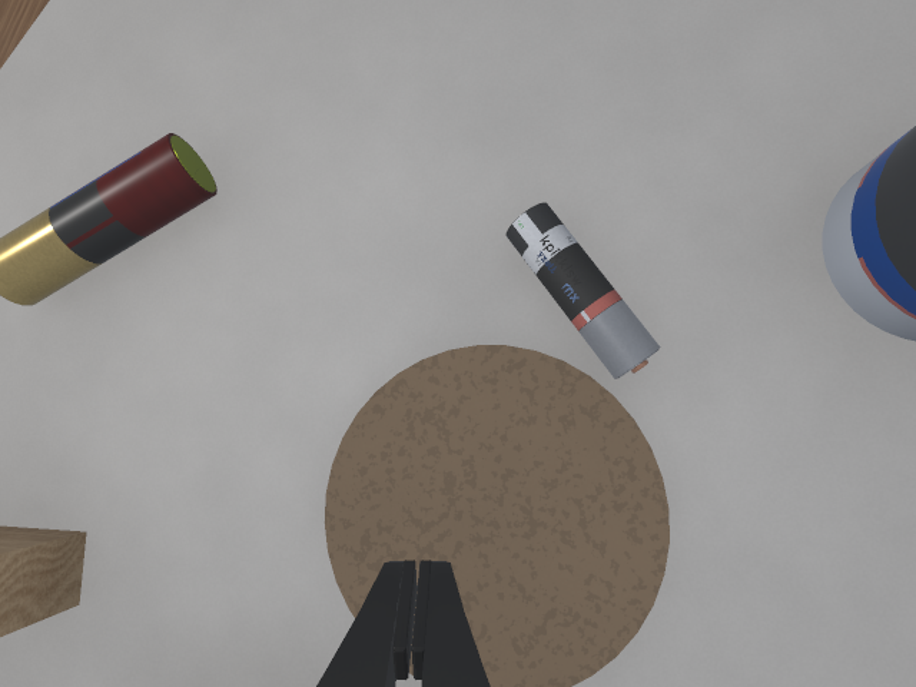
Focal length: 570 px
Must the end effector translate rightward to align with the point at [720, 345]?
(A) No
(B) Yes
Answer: B
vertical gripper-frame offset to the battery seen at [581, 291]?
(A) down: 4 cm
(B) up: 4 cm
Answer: B
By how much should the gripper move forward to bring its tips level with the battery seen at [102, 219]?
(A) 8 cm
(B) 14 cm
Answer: A
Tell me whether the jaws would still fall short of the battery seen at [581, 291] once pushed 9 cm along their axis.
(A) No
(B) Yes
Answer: A
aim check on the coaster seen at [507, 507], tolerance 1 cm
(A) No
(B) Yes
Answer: A
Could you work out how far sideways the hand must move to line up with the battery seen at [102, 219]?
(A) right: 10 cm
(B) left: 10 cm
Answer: B
